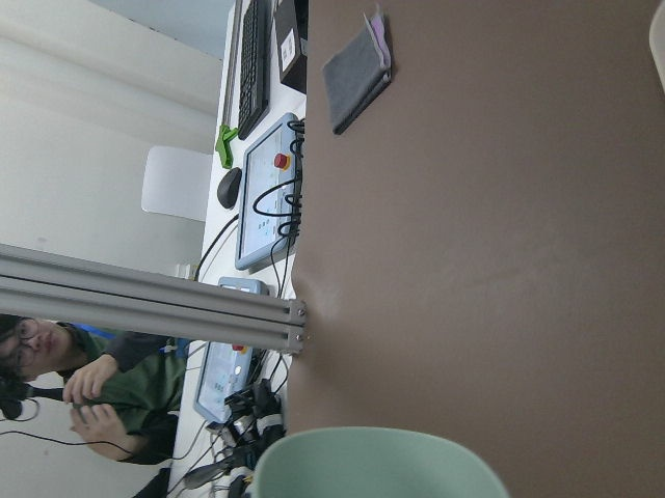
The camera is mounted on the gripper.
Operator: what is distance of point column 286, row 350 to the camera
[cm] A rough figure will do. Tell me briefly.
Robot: The z-distance from the camera to point column 286, row 350 is 62 centimetres.
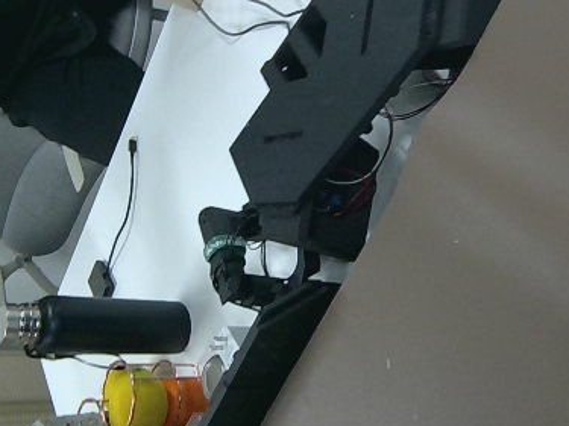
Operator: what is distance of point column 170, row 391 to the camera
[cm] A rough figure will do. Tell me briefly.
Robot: The z-distance from the camera to point column 170, row 391 is 83 centimetres.
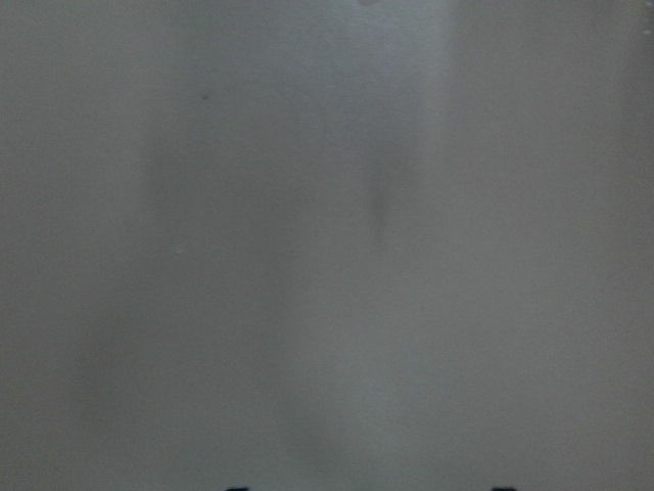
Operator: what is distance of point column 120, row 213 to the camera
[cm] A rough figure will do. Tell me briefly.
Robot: The z-distance from the camera to point column 120, row 213 is 29 centimetres.
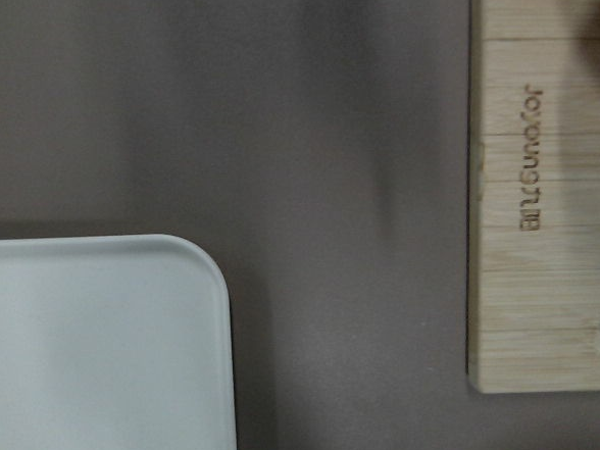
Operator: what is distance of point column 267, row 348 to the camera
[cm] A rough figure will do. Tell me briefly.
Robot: The z-distance from the camera to point column 267, row 348 is 26 centimetres.
